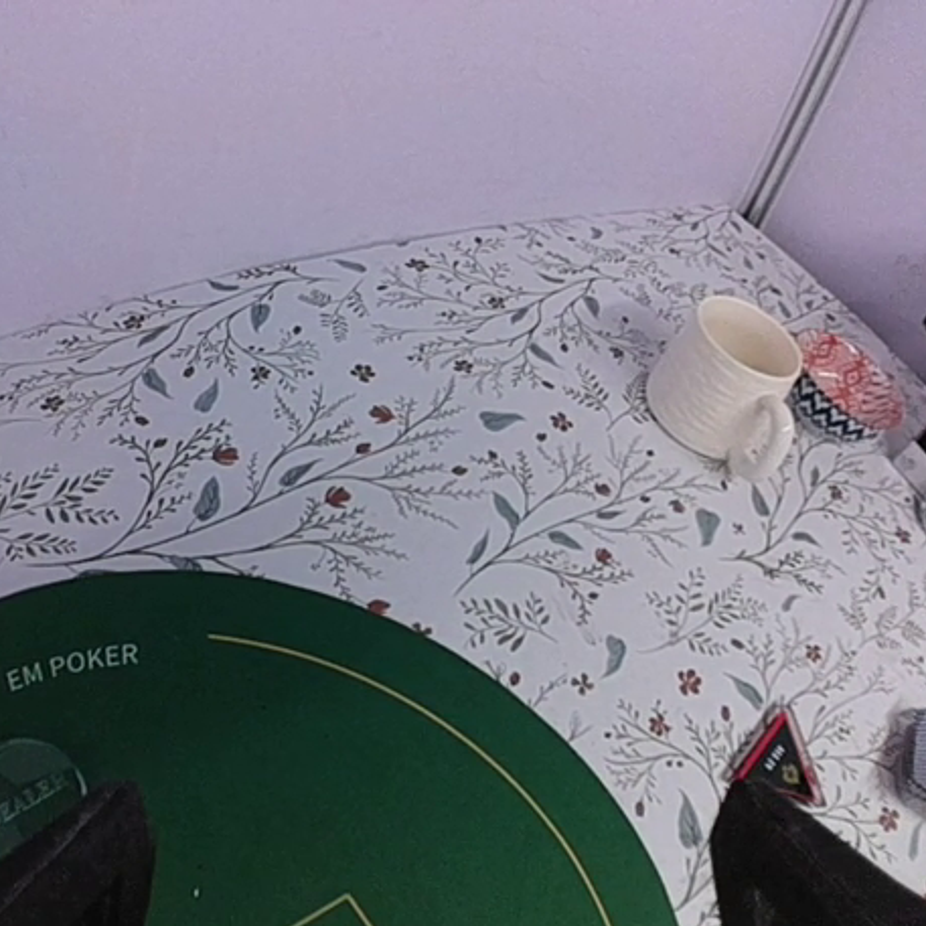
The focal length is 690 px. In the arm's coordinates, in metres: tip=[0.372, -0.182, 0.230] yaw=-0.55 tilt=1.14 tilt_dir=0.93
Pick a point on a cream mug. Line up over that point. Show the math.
Cream mug: pixel (726, 373)
Going straight down, the gripper lands at: (334, 909)
Offset right in the picture ≈ 0.230 m
Offset up in the picture ≈ 0.309 m
Picture right, in the arm's axes = (cos(yaw), sin(yaw)) = (cos(-0.55), sin(-0.55)) = (0.853, -0.523)
Picture up, in the arm's axes = (-sin(yaw), cos(yaw)) = (0.523, 0.853)
Move = offset right · picture right + offset up · picture up = 0.230 · (0.853, -0.523) + 0.309 · (0.523, 0.853) = (0.358, 0.143) m
Goal = tip + move = (0.372, -0.182) + (0.358, 0.143) = (0.730, -0.039) m
Length of the move = √(0.358² + 0.143²) = 0.386 m
Already lined up (within 0.02 m)? 0.386 ≥ 0.02, so no
